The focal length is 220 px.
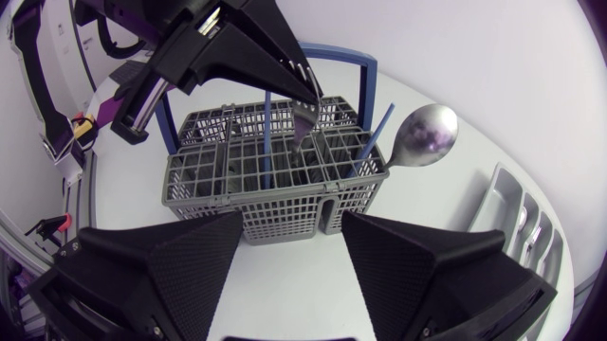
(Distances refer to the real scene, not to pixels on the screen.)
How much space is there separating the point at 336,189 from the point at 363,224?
0.101 m

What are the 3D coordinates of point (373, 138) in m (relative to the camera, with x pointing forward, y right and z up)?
(0.182, 0.069, 0.019)

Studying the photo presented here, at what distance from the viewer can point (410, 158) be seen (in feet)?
0.516

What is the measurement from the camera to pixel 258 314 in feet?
0.656

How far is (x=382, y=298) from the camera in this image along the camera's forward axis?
0.062 meters

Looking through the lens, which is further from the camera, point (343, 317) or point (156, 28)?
point (343, 317)

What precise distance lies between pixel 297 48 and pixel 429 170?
0.355 meters

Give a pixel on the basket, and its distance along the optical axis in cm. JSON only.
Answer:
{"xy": [266, 189], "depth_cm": 18.1}

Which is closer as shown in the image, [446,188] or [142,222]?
[142,222]

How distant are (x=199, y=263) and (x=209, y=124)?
0.729 feet

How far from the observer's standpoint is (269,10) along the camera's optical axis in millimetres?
99

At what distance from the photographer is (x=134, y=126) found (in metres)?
0.097

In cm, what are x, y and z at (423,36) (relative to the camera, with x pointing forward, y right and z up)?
(47.4, 37.8, 36.4)

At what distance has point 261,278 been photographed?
23.2cm

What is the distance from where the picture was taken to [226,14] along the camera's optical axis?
3.91 inches

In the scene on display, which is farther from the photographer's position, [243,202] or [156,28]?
[243,202]

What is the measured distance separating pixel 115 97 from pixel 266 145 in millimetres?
781

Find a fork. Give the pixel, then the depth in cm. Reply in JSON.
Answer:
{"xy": [303, 119], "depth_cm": 15.9}

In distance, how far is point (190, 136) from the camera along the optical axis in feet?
0.769

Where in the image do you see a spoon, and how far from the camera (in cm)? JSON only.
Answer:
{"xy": [428, 133], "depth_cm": 14.1}
